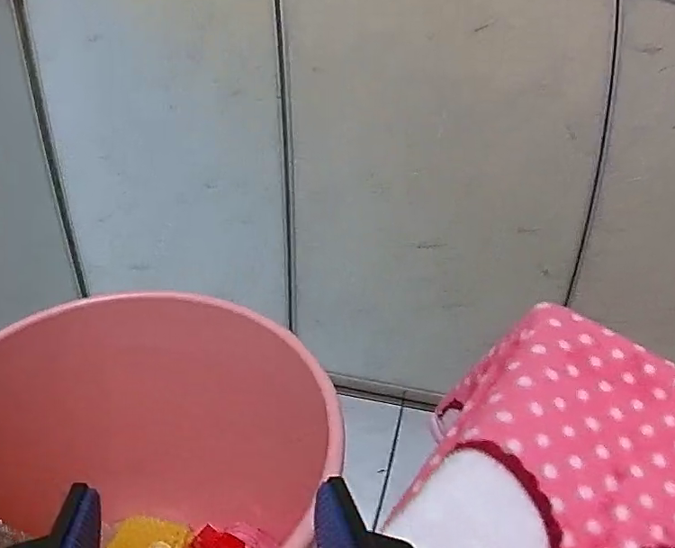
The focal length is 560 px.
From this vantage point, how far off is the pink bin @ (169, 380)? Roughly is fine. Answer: 34cm
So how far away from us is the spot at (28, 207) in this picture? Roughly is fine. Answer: 74cm
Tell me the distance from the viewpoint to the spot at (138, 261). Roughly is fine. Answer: 86cm
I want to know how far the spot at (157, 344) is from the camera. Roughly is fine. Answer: 33cm
